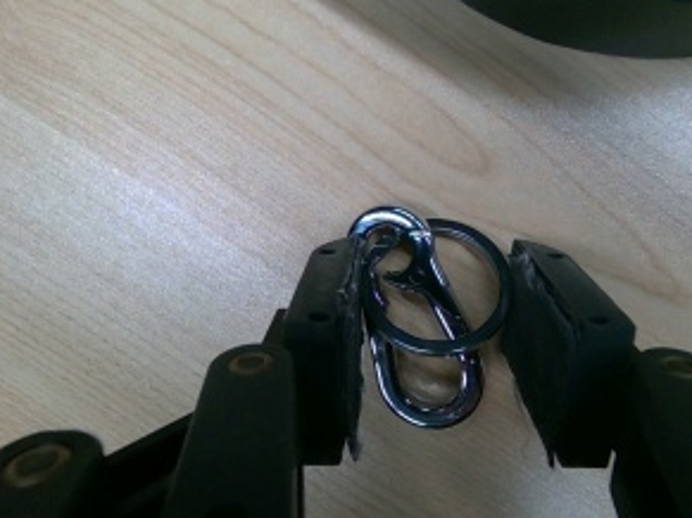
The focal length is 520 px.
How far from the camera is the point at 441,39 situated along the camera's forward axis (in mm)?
106

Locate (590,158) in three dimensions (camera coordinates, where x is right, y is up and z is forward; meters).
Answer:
(0.051, 0.021, 0.104)

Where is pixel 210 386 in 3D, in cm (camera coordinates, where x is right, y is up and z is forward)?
(-1.7, -1.6, 6.7)

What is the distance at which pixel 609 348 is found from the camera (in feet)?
0.219

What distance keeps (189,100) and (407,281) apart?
63mm

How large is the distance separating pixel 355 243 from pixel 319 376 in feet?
0.093

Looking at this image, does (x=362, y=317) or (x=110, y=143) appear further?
(x=110, y=143)

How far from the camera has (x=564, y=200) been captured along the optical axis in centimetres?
10.5

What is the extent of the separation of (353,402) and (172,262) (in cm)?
6.0

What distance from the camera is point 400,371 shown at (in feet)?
0.366

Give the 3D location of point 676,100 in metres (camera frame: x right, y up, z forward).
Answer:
(0.068, 0.032, 0.100)

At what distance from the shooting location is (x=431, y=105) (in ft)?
0.355

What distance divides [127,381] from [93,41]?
0.078 m

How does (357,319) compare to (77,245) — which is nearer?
(357,319)

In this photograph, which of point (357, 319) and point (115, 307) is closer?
point (357, 319)

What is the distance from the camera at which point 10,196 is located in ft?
0.415

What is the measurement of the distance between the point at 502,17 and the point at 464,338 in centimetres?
6.4

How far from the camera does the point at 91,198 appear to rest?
0.123 metres

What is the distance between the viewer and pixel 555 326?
73 millimetres

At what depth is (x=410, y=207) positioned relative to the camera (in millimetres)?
110

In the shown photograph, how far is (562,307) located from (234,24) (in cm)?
8.9
